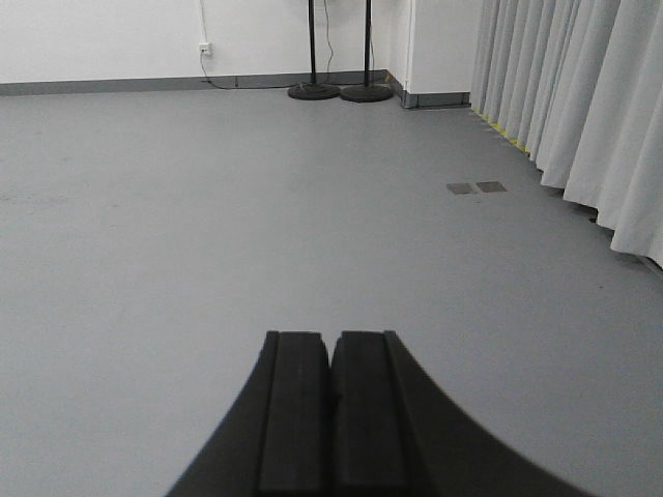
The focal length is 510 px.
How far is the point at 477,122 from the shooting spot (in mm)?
3105

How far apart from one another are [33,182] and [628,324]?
2.497m

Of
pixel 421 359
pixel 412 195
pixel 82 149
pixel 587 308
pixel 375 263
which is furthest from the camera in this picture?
pixel 82 149

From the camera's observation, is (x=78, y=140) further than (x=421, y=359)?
Yes

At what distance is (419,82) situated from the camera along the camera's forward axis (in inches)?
131.75

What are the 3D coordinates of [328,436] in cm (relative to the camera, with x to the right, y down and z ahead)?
(0.0, 4.0, 10.1)

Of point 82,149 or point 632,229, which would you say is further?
point 82,149

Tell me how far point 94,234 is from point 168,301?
0.597 metres

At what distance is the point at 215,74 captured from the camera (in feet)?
12.866

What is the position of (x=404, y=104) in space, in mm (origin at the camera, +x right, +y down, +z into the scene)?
(491, -853, 3462)

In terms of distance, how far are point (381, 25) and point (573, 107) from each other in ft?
7.000

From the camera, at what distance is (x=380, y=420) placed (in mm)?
101

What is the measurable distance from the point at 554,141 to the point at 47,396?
199.7 centimetres

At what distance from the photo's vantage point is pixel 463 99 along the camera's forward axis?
3.398 m

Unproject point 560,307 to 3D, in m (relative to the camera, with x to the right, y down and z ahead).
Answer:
(0.681, 0.227, 1.539)

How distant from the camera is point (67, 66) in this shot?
378.5 centimetres

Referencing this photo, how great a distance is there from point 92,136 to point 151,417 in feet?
7.501

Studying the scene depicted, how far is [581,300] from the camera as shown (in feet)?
5.130

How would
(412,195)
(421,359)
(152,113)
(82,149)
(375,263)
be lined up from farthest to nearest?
1. (152,113)
2. (82,149)
3. (412,195)
4. (375,263)
5. (421,359)

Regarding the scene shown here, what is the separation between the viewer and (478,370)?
1320 mm

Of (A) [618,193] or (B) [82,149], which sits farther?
(B) [82,149]

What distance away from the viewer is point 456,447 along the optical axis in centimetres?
8.9

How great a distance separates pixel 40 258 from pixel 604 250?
1992mm
